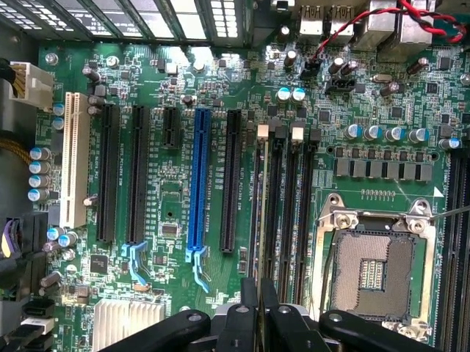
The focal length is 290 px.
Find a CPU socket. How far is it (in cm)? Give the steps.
Position in the image: (371, 270)
Edges: (312, 261), (433, 269)
Apparent size = √((433 - 312)² + (269 - 261)²) = 121 px
Physical size ≈ 7.8 cm
Distance from the camera = focal length × physical size / apparent size = 290 × 7.8 / 121 = 18.7 cm
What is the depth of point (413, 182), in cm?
18.5
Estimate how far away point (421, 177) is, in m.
0.179
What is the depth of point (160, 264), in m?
0.195
